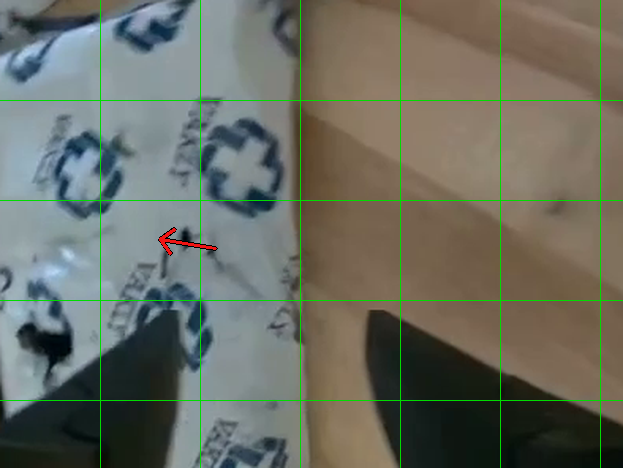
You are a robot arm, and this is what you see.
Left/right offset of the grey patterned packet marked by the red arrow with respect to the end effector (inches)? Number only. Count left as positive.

+1.2

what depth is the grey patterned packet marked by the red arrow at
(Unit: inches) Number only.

5.3

